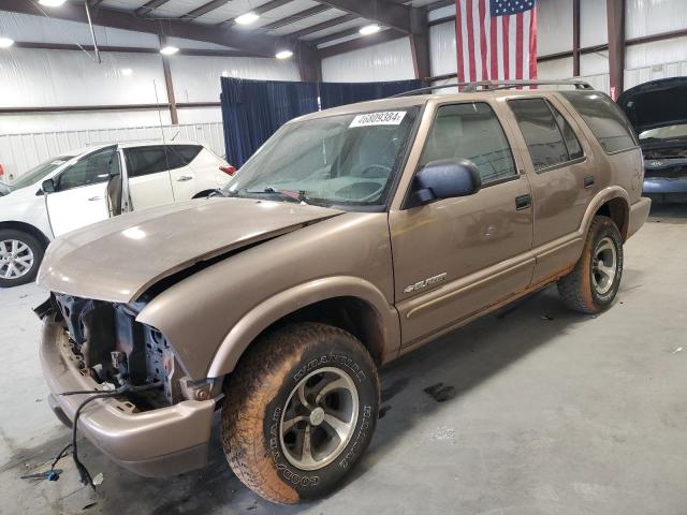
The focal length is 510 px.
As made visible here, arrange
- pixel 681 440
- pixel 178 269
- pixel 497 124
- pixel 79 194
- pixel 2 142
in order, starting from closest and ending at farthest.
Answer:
pixel 178 269 < pixel 681 440 < pixel 497 124 < pixel 79 194 < pixel 2 142

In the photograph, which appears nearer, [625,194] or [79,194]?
[625,194]

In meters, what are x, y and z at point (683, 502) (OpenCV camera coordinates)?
(1.33, 0.96, 2.01)

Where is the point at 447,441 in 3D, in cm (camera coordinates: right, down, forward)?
(51, 91, 254)

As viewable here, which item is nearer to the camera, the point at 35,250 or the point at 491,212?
the point at 491,212

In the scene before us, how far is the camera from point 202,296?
1798 millimetres

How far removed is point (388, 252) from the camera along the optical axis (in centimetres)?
233

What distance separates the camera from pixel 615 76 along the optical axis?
35.8ft

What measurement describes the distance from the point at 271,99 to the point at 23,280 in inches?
271

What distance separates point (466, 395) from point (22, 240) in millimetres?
6168

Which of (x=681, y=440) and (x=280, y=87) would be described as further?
(x=280, y=87)

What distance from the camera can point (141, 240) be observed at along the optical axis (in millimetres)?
2188

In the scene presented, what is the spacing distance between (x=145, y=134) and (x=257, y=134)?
3.58m

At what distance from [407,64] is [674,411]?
14665 mm

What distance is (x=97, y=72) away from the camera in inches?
516

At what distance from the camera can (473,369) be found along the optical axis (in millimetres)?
3277

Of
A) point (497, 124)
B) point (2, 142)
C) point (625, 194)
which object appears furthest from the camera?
point (2, 142)

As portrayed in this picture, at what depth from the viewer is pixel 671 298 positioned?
165 inches

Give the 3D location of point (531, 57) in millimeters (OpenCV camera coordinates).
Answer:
(3359, -3570, 9148)

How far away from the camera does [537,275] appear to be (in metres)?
3.24

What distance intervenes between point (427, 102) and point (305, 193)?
2.70 feet

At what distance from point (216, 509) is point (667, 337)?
3078 millimetres

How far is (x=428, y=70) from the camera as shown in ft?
49.0
